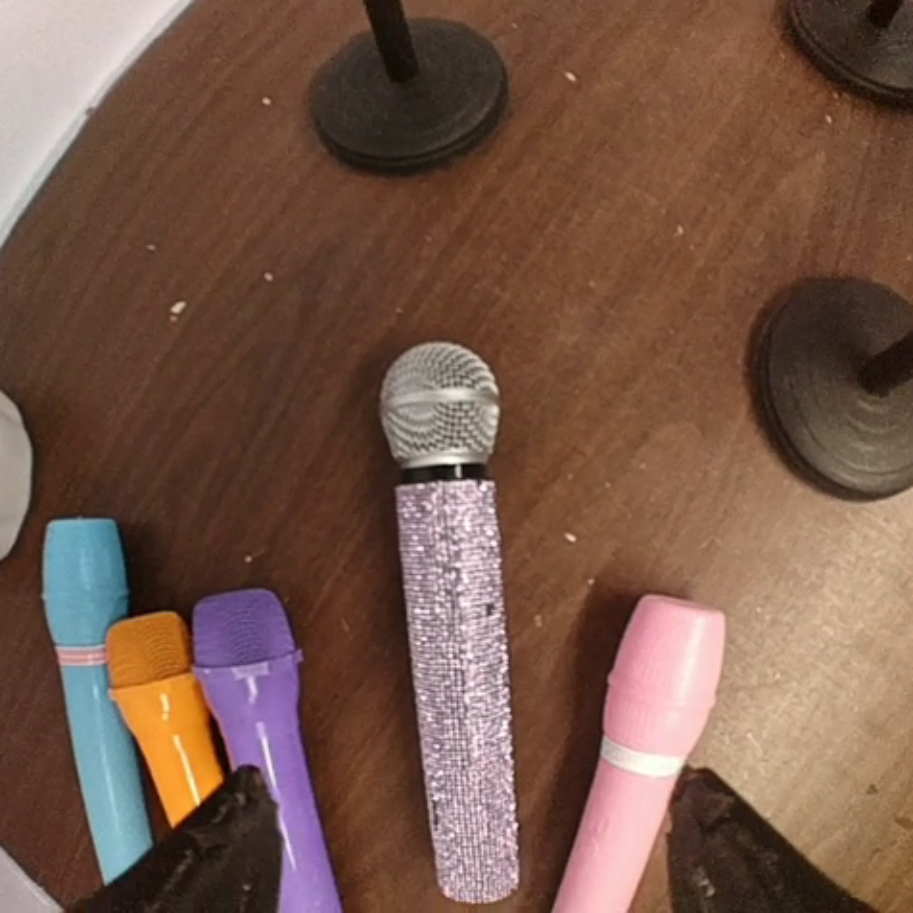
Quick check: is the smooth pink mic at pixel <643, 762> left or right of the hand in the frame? right
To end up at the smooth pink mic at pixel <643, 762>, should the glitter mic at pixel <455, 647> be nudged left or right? right
